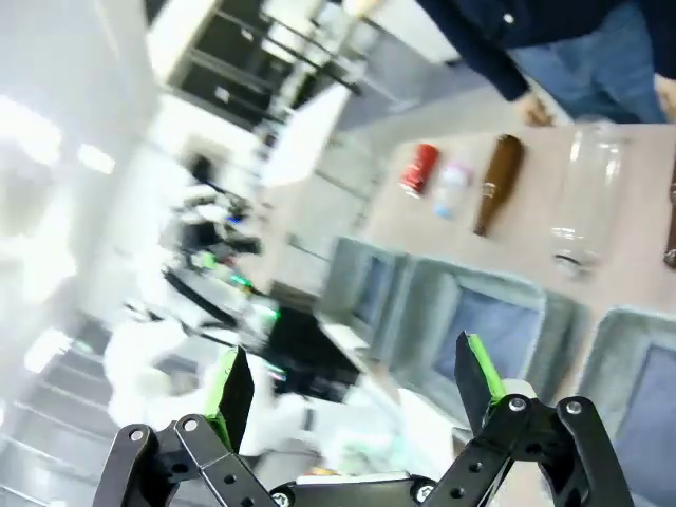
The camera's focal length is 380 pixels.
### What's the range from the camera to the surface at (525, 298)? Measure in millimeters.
511 mm.

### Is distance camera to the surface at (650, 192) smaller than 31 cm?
No.

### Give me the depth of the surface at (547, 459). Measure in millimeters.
94 mm.

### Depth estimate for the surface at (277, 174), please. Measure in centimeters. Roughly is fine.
250 cm.

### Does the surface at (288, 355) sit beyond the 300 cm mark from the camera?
No.

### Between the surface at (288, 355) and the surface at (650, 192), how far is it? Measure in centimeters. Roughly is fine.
185 cm.

